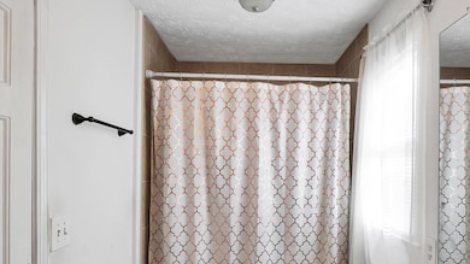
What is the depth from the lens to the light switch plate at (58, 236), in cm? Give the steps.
Edges: (57, 216), (58, 250)
True span across the view ≈ 12.6 cm
Span in the image = √((58 - 57)² + (250 - 216)²) = 34 px
Focal length ≈ 340 px
Distance = focal length · true span / span in the image = 340 · 12.6 / 34 = 126.0 cm
